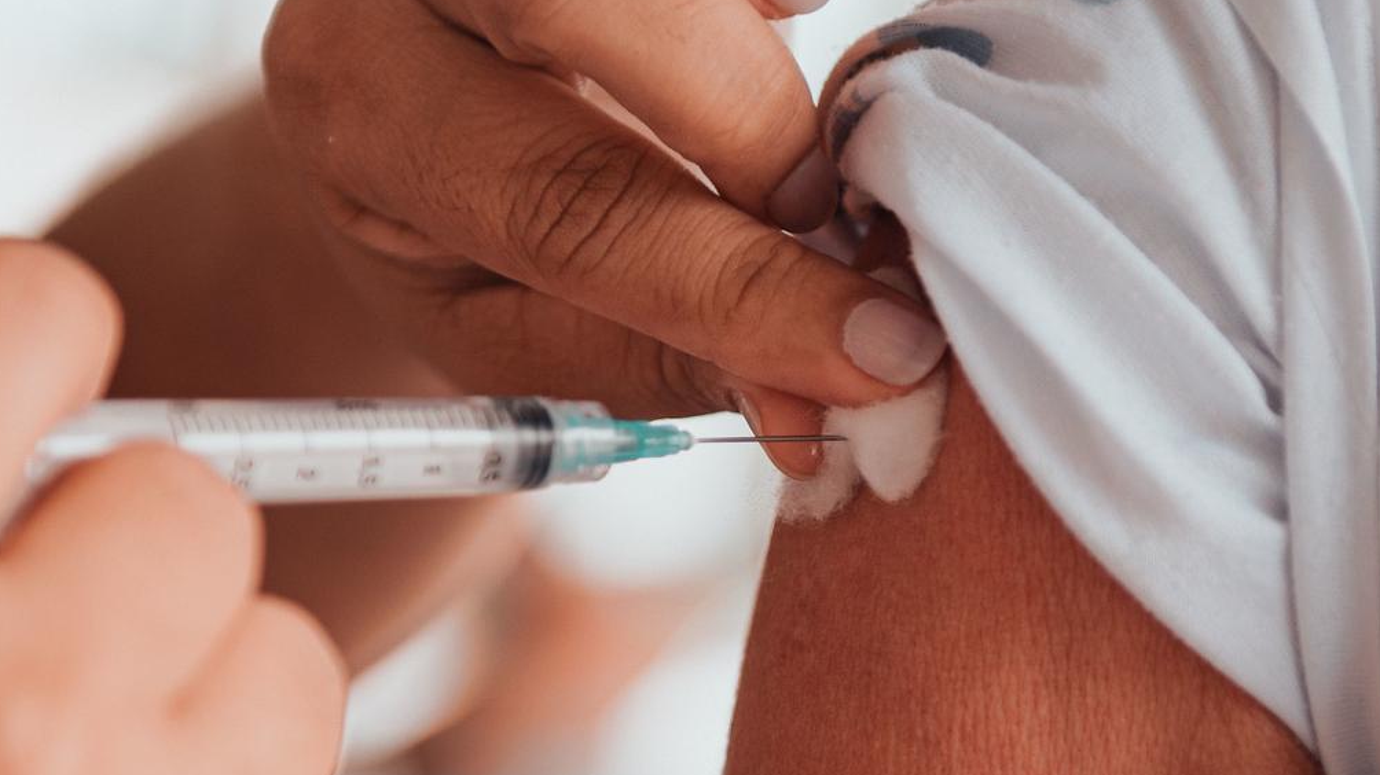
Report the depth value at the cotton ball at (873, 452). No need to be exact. About 25 centimetres.
